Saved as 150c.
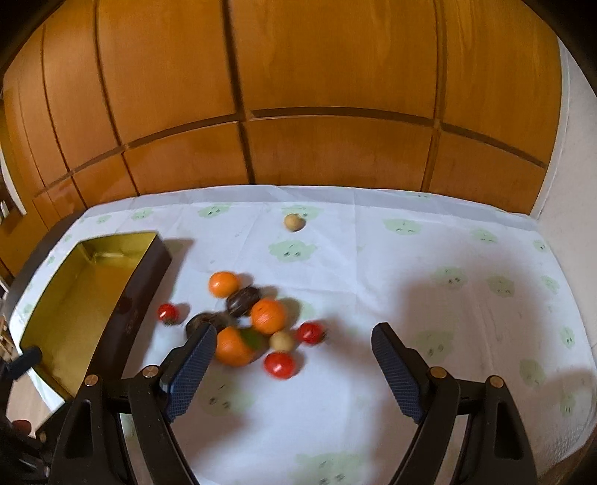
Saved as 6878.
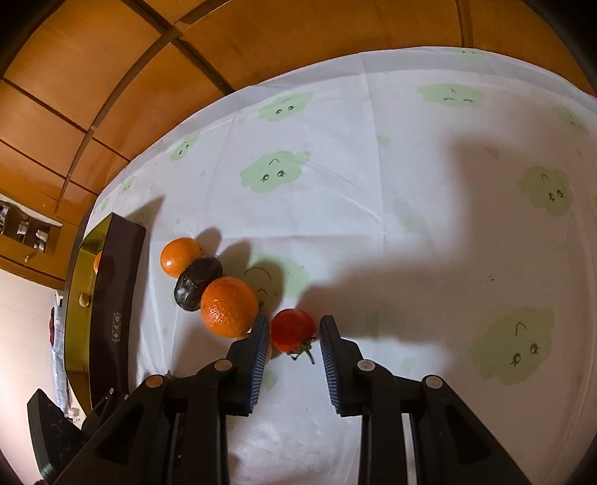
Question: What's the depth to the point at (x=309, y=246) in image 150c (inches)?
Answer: 13.3 in

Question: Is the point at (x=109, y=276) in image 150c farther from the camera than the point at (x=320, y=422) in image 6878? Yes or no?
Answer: yes

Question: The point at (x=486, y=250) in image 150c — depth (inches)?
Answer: 12.0 in

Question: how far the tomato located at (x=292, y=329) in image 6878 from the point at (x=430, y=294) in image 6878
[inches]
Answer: 3.1 in

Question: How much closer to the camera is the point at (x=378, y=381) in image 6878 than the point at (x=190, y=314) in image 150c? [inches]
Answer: 7.7 in

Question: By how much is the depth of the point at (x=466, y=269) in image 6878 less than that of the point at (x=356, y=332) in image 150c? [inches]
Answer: 5.3 in

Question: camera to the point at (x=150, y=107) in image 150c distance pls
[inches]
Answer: 14.4 in

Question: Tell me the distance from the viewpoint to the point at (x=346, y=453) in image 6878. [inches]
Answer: 3.9 in

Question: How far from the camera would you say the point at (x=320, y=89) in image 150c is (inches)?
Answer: 12.9 in

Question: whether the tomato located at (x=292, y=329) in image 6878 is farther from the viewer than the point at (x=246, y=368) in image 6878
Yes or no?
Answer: yes

